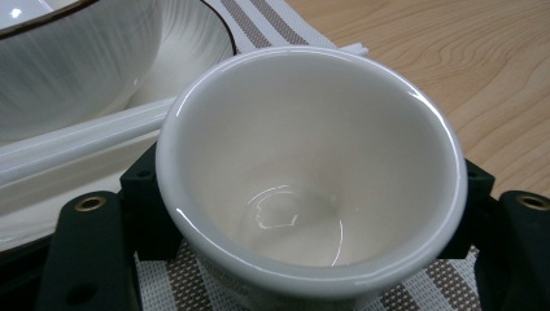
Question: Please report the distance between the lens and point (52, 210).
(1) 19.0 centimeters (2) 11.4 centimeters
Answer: 2

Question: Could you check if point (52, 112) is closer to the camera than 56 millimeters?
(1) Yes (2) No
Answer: 2

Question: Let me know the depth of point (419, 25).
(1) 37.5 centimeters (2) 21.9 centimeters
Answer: 2

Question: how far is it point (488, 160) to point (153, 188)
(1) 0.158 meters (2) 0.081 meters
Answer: 1

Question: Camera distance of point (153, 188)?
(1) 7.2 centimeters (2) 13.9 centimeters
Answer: 1

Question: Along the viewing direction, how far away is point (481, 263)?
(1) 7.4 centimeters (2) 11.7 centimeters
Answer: 1

